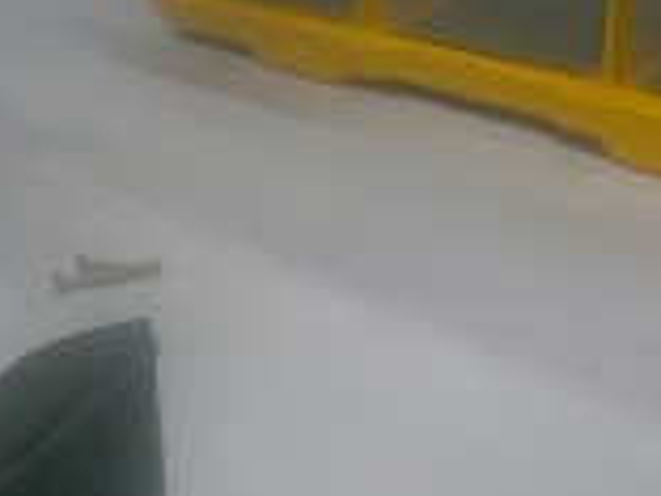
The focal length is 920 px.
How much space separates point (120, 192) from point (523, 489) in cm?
21.1

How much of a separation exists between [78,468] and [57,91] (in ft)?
1.33

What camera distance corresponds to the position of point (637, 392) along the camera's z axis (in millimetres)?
239

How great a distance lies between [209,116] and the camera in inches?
16.45

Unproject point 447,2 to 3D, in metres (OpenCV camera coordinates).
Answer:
(0.049, -0.100, 0.383)

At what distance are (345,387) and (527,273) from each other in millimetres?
75

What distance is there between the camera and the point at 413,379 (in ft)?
0.84

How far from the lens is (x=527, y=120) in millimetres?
380

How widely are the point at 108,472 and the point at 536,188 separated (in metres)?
0.27

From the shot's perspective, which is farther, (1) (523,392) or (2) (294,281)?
(2) (294,281)

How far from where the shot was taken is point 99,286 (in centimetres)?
31.5

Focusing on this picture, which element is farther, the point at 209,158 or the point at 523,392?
the point at 209,158

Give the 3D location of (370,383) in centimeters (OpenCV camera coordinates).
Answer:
(1.2, 3.8, 25.7)

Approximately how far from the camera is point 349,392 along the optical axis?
0.26 metres

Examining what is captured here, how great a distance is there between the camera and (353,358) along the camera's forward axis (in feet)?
0.88

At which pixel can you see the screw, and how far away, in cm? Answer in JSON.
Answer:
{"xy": [108, 269], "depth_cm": 32.0}

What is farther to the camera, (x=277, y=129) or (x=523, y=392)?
(x=277, y=129)

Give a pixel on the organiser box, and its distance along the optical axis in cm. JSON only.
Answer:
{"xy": [650, 6], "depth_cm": 32.1}

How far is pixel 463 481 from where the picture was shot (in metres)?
0.22
